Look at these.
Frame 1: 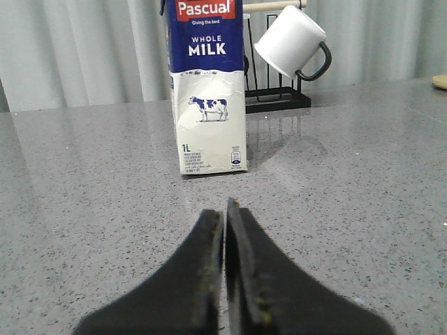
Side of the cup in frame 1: right.
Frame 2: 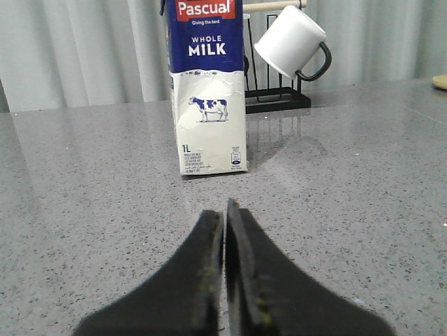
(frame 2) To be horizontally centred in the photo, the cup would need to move left.
